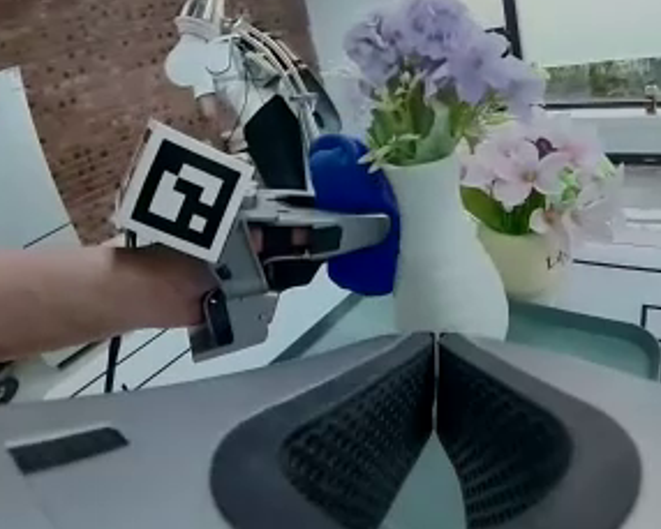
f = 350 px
Judging from the image, how far is the pot @ [444, 246] from the point at [151, 3]? No need to be exact. Write numbers in words. Answer: three thousand two hundred thirty-eight millimetres
How far is it from the cloth @ [366, 269] over to the point at [186, 234]? No need to be exact. Write numbers in words. Answer: one hundred fifty-four millimetres
please estimate depth for the pot @ [444, 246]
No need to be exact. Write numbers in words. Answer: two hundred fifty-eight millimetres
Along the viewing direction, how far away is the cloth @ [366, 269]? No need to be exact. Write numbers in words. Answer: three hundred eighteen millimetres
Please compute the straight-line distance between the point at [562, 1] and the point at [354, 271]. No need to be exact. Write numbers in words. Answer: two thousand eight hundred seventy-three millimetres
How far into the scene is the point at [354, 271], counting from the camera? No need to be exact. Write numbers in words. Answer: three hundred twenty-one millimetres
checking depth order, the point at [493, 105] or the point at [151, 3] nearer the camera? Answer: the point at [493, 105]
